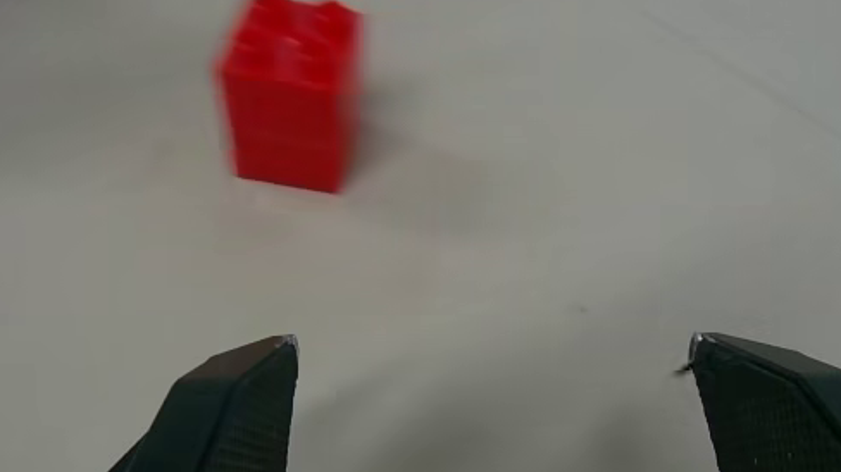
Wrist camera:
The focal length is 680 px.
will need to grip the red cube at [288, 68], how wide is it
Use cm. 3.4 cm.
